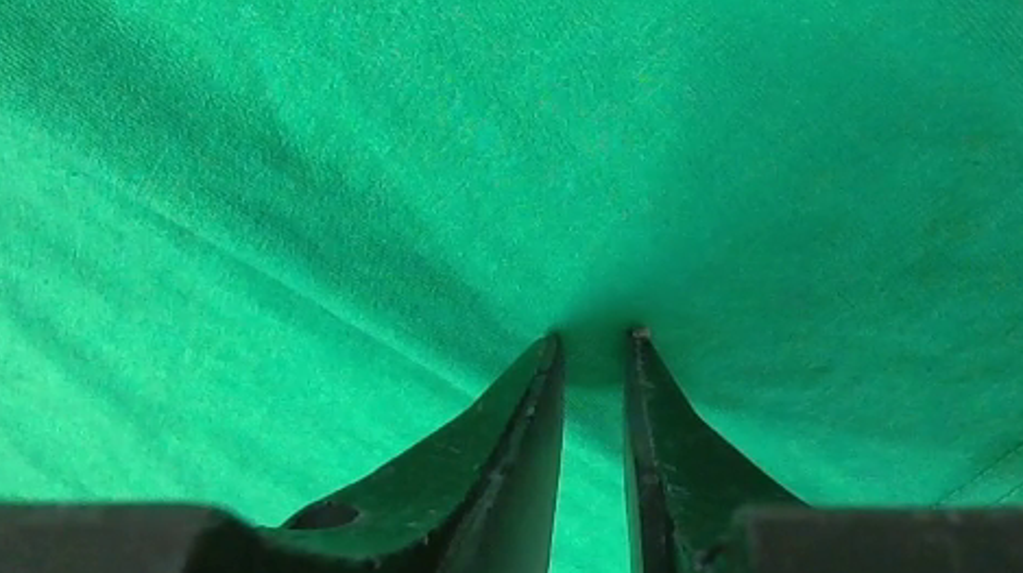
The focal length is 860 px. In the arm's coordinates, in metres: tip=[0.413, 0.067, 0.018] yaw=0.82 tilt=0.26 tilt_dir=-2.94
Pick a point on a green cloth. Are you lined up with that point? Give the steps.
Green cloth: at (345, 66)
Spot straight below the gripper: (593, 351)
Gap right in the image ≈ -0.036 m
Gap up in the image ≈ 0.051 m
Image right, in the arm's axes = (cos(yaw), sin(yaw)) = (cos(0.82), sin(0.82)) = (0.682, 0.731)
Image up, in the arm's axes = (-sin(yaw), cos(yaw)) = (-0.731, 0.682)
Move = gap right × image right + gap up × image up = -0.036 × (0.682, 0.731) + 0.051 × (-0.731, 0.682) = (-0.062, 0.008) m
Target = tip + move = (0.413, 0.067) + (-0.062, 0.008) = (0.351, 0.075) m
Distance to move = √((-0.062)² + 0.008²) = 0.063 m
Lined up (within 0.02 m)? 0.063 ≥ 0.02, so no
